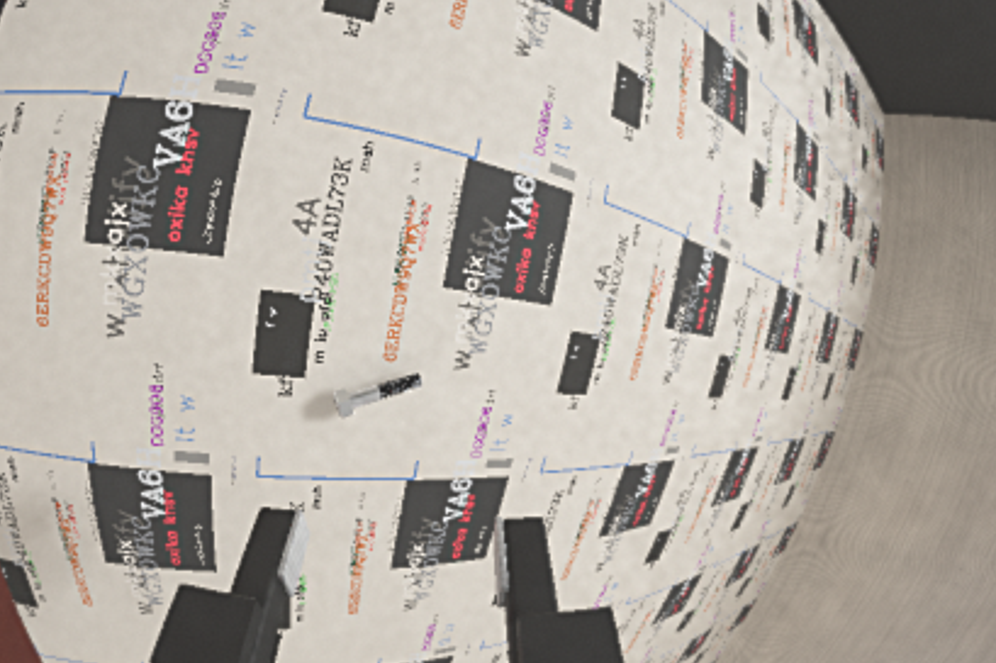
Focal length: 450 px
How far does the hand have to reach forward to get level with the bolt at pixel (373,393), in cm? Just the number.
8.9
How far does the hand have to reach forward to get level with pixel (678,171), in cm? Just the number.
20.9
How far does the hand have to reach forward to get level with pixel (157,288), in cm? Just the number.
7.6
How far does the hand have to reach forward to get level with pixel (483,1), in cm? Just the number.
17.2
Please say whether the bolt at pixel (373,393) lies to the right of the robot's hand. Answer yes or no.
No
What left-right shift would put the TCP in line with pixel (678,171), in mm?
right by 168
